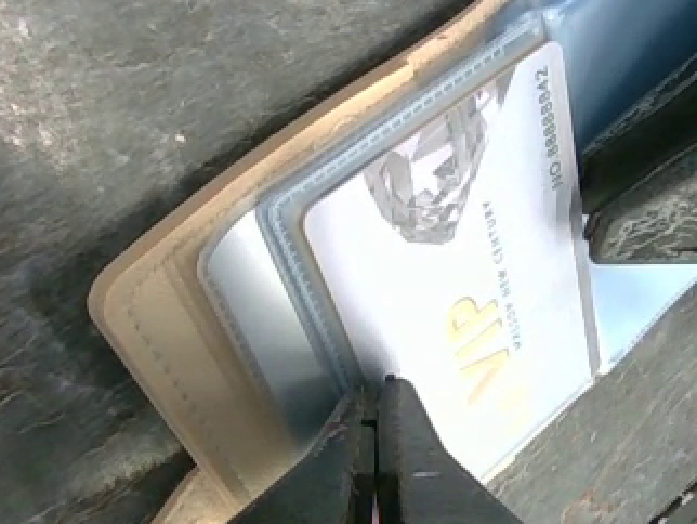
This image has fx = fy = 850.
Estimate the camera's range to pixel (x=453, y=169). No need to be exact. 0.14 m
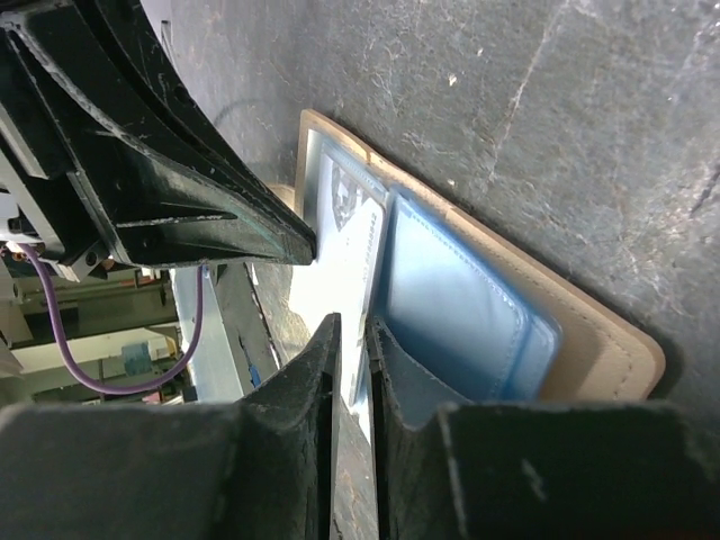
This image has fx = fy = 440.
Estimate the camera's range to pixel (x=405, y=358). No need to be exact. 0.10 m
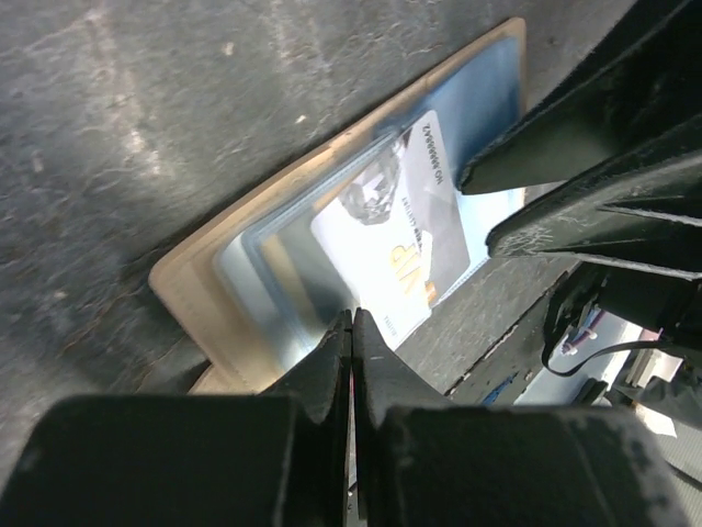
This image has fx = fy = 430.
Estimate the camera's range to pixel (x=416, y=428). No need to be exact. 0.03 m
